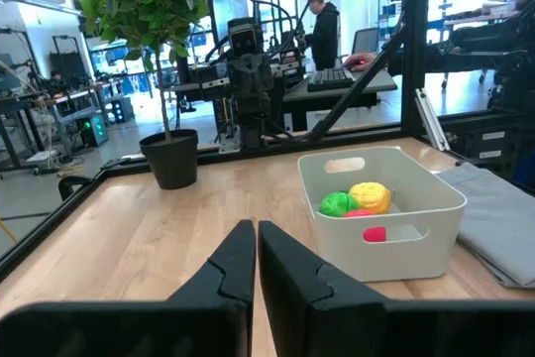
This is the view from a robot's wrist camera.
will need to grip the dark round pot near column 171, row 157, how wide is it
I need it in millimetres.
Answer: 91 millimetres.
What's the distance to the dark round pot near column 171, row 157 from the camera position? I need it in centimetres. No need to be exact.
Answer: 61 centimetres.
